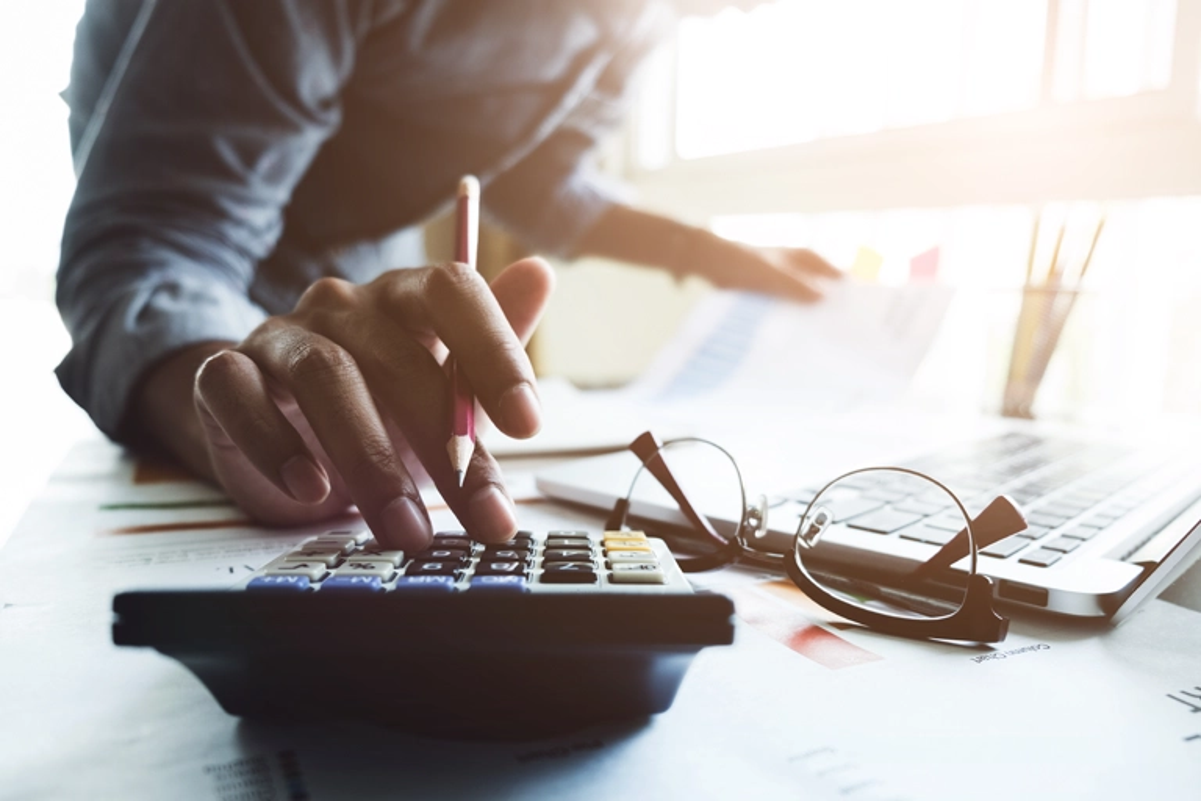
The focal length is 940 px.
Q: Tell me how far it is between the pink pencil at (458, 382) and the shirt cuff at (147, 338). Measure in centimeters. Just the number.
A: 22.4
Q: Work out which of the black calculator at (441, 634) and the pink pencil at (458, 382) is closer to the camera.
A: black calculator
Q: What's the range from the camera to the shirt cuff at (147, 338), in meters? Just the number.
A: 0.451
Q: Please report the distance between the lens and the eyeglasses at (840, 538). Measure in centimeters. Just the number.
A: 31.7
